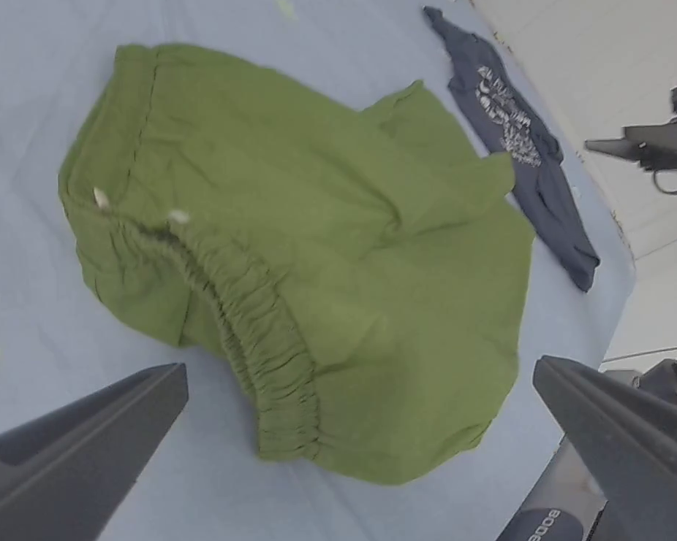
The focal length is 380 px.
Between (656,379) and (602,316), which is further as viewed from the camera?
(602,316)

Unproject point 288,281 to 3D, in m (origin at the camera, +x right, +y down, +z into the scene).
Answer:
(-0.024, 0.006, 0.186)

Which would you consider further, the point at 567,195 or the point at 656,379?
the point at 567,195

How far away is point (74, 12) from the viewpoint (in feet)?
0.708

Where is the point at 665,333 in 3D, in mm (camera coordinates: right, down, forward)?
(848, 210, 806)

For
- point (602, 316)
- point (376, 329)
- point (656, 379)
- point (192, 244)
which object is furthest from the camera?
point (602, 316)

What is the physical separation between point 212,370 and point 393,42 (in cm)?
52.0

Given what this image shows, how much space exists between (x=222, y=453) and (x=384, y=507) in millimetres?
116

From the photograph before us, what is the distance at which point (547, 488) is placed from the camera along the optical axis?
32.5cm

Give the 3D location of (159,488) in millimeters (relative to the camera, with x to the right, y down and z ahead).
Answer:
(-89, 113, 174)

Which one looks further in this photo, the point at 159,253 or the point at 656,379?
the point at 656,379

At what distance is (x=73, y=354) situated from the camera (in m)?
0.171

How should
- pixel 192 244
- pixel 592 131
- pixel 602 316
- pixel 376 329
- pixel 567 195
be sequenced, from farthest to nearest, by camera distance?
pixel 592 131 > pixel 567 195 > pixel 602 316 > pixel 376 329 > pixel 192 244

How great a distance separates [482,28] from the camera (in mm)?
868

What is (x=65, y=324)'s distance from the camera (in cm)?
17.3

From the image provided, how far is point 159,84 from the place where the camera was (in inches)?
8.71

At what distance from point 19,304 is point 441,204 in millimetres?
304

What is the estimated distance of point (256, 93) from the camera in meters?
0.256

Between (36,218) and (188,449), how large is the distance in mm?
147

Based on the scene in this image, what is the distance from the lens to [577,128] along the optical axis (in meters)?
0.868

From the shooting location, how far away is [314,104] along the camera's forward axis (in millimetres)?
265

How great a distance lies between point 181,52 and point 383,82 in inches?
11.01

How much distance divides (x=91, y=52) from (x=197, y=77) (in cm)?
8.5
